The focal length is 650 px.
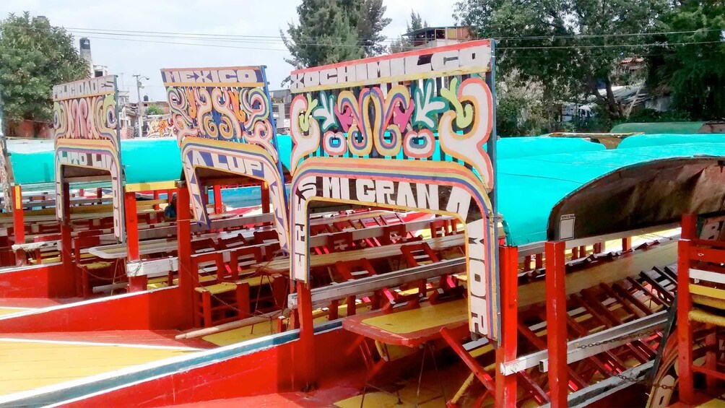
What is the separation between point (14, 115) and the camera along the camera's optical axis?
35438 millimetres

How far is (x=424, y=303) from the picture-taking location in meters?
6.96

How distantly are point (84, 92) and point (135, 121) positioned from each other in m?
54.4

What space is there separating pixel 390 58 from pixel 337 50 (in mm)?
45003

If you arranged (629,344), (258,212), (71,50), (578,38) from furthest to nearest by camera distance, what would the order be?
(71,50) → (578,38) → (258,212) → (629,344)

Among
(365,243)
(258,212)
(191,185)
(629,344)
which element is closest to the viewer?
(629,344)

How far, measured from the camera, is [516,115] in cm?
3500

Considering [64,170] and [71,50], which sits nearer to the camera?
[64,170]

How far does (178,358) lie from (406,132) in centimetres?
338

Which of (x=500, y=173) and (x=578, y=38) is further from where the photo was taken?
(x=578, y=38)

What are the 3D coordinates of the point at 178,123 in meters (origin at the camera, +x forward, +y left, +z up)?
(9.45, 2.70, 1.17)

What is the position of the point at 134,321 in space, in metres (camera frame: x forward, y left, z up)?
(9.41, 3.32, -1.72)

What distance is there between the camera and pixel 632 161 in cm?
540

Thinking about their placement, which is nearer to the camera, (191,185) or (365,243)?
(191,185)

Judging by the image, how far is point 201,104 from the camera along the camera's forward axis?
28.8ft

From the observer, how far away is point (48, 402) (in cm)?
581

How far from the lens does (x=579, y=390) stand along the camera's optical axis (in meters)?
5.96

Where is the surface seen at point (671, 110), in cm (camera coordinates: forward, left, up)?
(3022, -1450, 436)

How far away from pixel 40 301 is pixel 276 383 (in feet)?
19.9

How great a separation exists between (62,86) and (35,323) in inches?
182

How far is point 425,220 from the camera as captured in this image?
12.5 metres

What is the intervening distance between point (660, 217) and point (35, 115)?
37.6 m

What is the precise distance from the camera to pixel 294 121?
707 centimetres
